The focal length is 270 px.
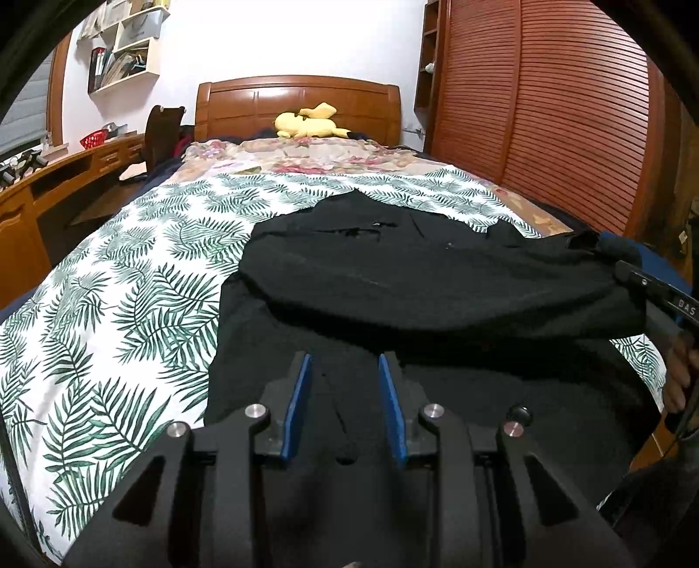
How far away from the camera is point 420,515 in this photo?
114 millimetres

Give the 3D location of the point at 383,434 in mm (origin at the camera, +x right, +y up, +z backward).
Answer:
(25, -99, -166)

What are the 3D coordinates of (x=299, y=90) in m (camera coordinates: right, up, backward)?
(-0.323, 1.360, -1.427)

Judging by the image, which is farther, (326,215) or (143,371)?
(326,215)

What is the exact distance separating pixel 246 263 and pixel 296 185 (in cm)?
46.7

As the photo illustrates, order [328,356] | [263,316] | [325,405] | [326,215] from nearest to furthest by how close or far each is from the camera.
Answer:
1. [325,405]
2. [328,356]
3. [263,316]
4. [326,215]

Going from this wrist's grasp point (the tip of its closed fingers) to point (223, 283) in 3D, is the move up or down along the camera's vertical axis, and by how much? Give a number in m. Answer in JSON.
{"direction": "up", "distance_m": 0.044}

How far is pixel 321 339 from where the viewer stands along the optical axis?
246 millimetres

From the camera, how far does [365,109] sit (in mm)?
1592

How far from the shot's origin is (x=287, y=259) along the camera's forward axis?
1.040ft

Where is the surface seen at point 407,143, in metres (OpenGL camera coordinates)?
(0.491, 1.201, -1.916)

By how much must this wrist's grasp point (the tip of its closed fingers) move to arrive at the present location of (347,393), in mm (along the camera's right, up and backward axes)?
(0, -43, -66)

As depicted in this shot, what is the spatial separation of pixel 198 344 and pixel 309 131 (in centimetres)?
156.2

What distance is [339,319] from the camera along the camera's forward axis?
0.249m

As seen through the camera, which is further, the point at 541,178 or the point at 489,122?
the point at 489,122

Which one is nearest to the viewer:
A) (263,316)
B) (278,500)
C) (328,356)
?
(278,500)

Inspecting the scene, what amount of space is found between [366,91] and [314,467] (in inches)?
82.34

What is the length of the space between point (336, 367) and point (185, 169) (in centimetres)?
118.9

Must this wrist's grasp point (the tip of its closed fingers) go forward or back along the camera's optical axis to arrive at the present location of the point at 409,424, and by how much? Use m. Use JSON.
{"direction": "back", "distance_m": 0.057}

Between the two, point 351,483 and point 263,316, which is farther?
point 263,316

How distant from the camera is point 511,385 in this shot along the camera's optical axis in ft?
0.654

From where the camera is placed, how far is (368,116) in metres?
1.620

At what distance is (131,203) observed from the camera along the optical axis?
63.1cm

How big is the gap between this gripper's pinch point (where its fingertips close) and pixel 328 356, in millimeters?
102

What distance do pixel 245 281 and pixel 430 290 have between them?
20.5cm

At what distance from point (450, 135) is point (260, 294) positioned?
159.7cm

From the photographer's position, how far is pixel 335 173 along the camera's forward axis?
912mm
